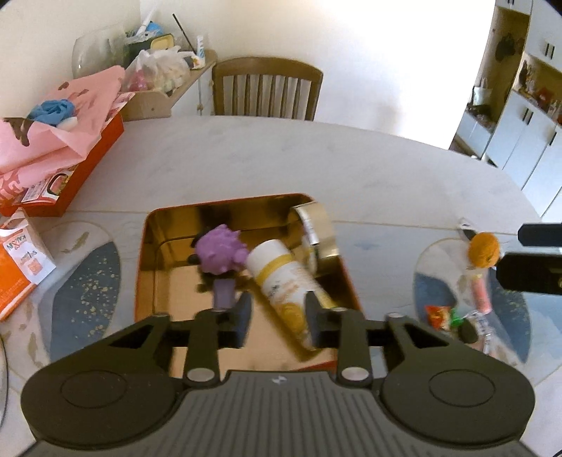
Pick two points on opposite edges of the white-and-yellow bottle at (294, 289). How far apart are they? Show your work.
True size ≈ 4.5 cm
Opposite edges: (273, 308), (311, 276)
Size in pixels = √((311 − 273)² + (308 − 276)²) = 50 px
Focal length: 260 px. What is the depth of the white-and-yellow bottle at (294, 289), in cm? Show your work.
Depth = focal length × true size ÷ size in pixels = 260 × 4.5 ÷ 50 = 23.4 cm
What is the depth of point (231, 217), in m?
0.29
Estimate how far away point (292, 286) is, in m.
0.22
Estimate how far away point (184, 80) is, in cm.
64.4
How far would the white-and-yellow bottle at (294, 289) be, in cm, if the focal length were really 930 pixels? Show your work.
Depth = focal length × true size ÷ size in pixels = 930 × 4.5 ÷ 50 = 83.7 cm
